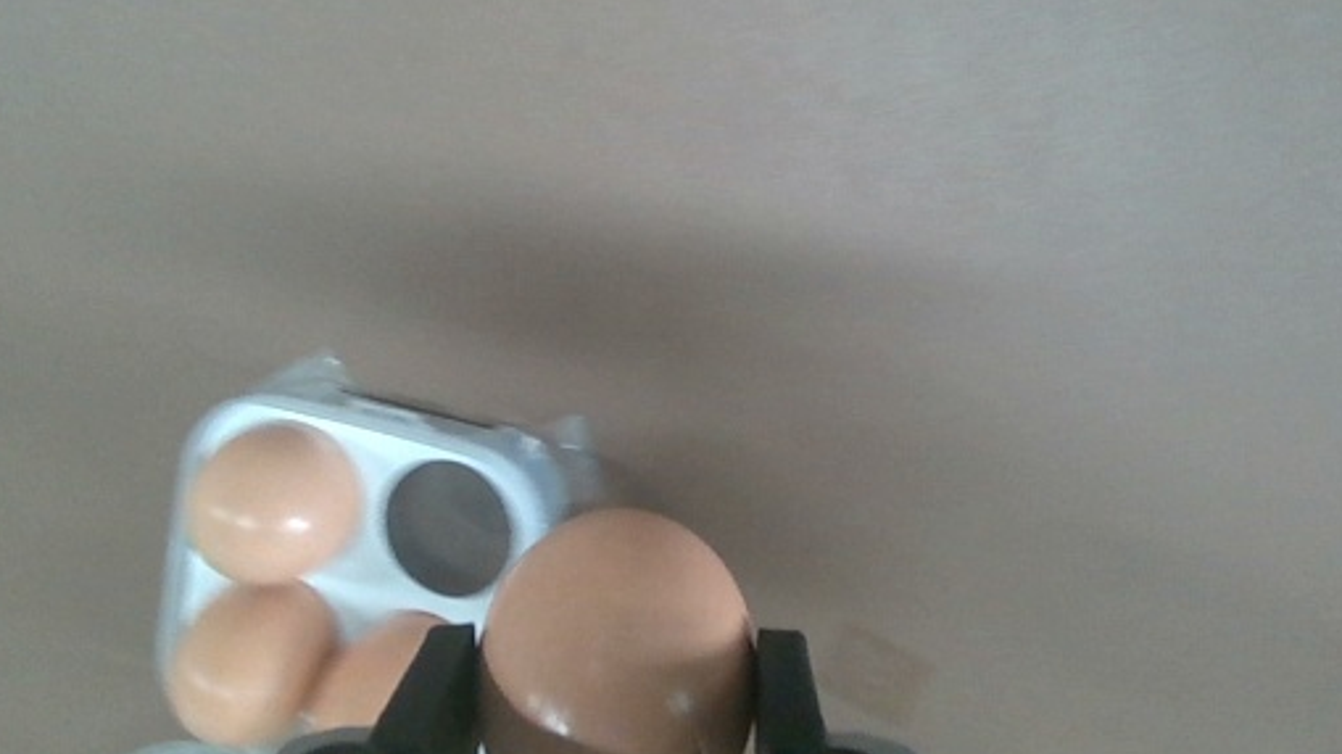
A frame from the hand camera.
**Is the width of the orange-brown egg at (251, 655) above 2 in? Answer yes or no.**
no

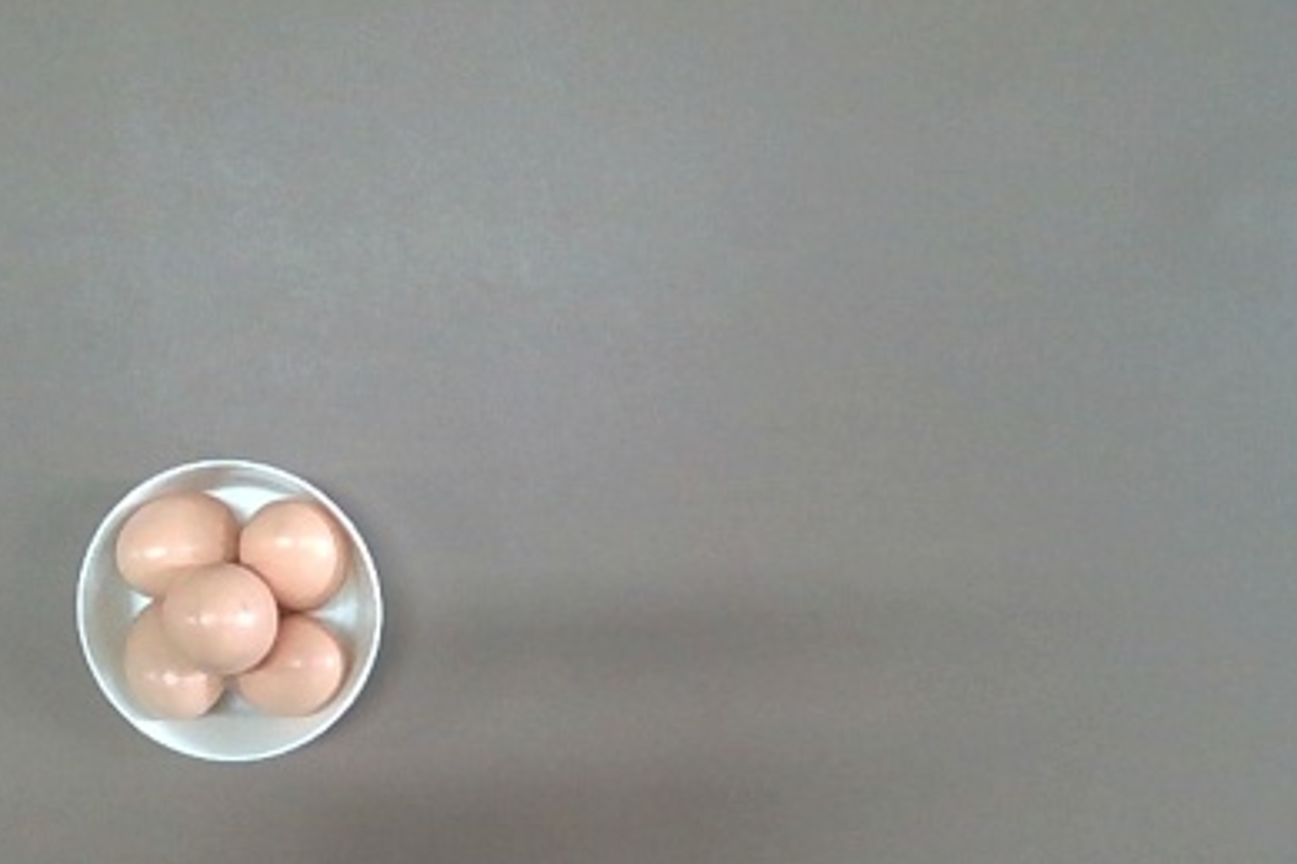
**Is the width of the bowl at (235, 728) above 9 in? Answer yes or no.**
no

